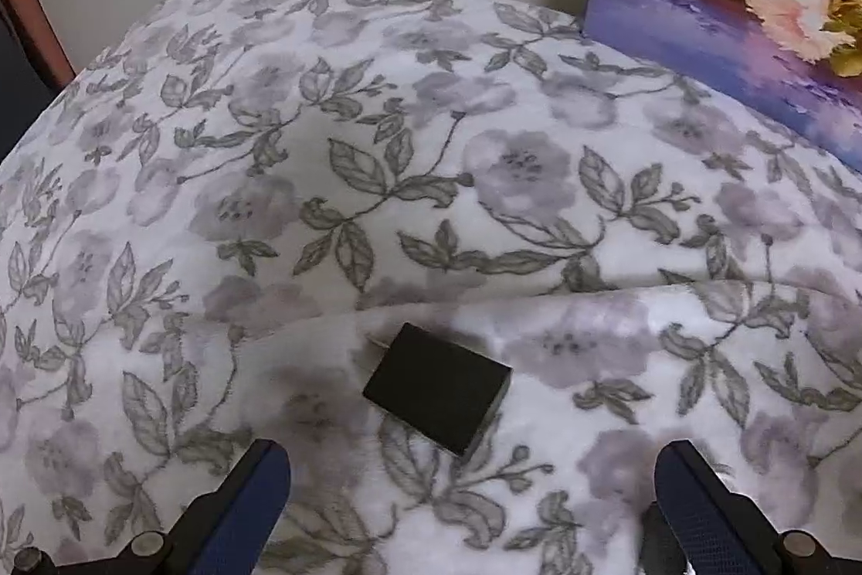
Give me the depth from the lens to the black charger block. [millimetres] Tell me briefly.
The depth at the black charger block is 189 millimetres.

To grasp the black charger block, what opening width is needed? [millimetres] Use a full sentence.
The real-world width of the black charger block is close to 54 millimetres.

